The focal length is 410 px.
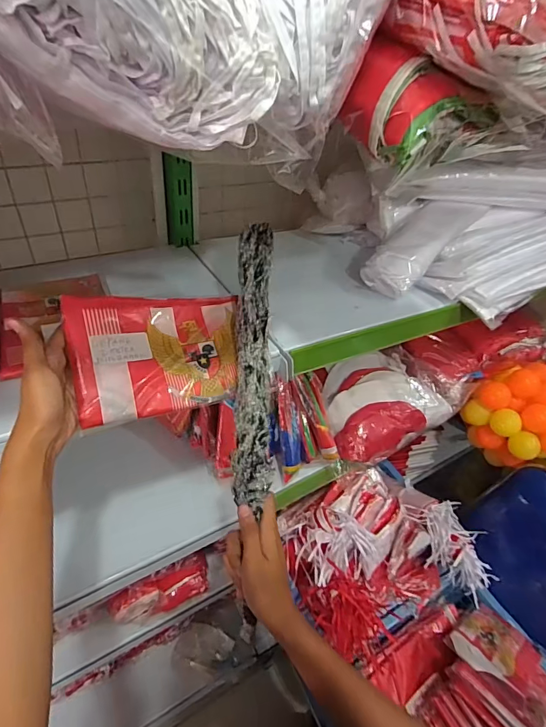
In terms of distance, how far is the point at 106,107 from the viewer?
0.649 ft

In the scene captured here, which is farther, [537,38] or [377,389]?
[377,389]

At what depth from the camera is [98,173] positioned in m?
0.628

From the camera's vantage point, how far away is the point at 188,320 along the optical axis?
19.92 inches

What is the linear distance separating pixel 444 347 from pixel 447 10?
77.9 centimetres

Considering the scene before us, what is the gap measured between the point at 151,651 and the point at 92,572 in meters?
0.627

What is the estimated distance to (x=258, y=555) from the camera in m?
0.417

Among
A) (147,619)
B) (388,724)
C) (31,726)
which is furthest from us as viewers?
(147,619)

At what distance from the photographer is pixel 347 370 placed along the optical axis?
861 mm

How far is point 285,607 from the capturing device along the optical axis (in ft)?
1.325

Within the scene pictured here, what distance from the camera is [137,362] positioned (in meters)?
0.452

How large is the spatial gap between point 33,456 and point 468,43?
436 mm

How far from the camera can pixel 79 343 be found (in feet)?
1.385

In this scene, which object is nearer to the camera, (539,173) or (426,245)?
(426,245)

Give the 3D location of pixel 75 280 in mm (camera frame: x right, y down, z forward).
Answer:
(-295, -124, 615)

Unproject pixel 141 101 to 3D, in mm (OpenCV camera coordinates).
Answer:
(-64, -128, 201)

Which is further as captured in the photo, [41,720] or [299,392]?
[299,392]

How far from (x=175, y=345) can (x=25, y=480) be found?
0.204 meters

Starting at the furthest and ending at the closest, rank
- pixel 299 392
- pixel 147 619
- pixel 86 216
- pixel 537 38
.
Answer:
pixel 147 619
pixel 299 392
pixel 86 216
pixel 537 38

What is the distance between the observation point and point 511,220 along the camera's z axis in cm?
82.9

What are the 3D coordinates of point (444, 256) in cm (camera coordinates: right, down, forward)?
(30.6, -19.1, 73.5)

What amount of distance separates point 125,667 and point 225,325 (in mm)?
1055

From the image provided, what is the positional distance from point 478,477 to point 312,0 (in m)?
1.473
